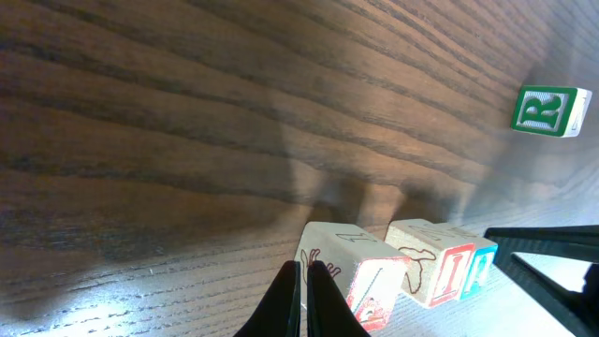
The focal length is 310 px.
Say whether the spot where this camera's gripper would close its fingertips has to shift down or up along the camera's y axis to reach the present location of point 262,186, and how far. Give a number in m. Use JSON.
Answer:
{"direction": "up", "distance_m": 0.028}

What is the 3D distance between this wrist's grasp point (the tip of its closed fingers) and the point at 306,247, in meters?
0.022

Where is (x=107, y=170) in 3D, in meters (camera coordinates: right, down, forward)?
(-0.048, 0.000, 0.075)

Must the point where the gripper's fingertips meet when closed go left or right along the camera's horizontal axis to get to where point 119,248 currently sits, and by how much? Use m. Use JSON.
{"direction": "left", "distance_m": 0.048}

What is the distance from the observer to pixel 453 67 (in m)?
0.148

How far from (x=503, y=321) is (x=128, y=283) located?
397 mm

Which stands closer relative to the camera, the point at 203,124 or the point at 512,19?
the point at 203,124

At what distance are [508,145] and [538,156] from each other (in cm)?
7.0

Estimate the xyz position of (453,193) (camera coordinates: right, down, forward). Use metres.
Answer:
(0.092, 0.015, 0.184)

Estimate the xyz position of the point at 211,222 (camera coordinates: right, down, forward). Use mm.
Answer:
(-29, 17, 95)

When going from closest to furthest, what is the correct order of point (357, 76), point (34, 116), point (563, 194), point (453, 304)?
point (34, 116) < point (357, 76) < point (453, 304) < point (563, 194)

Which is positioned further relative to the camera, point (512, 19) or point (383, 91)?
point (512, 19)

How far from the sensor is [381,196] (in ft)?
0.469

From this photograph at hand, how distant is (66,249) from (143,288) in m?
0.024

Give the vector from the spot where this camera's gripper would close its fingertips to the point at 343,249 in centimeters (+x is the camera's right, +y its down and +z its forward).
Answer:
(1.5, -0.6, 0.8)

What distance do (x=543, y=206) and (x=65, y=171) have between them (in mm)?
381

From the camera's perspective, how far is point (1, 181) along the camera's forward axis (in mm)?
64

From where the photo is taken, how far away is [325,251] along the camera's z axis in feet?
0.356

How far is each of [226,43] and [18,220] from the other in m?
0.065

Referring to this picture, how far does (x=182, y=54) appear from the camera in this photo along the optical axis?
0.077m

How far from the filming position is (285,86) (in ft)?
0.319

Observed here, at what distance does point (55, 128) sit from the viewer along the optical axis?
0.067 m

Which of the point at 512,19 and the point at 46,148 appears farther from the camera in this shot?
the point at 512,19

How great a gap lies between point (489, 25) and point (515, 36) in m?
0.032

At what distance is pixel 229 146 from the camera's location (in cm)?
9.2

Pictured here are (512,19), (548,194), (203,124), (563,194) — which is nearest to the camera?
(203,124)

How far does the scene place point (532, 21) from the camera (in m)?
0.182
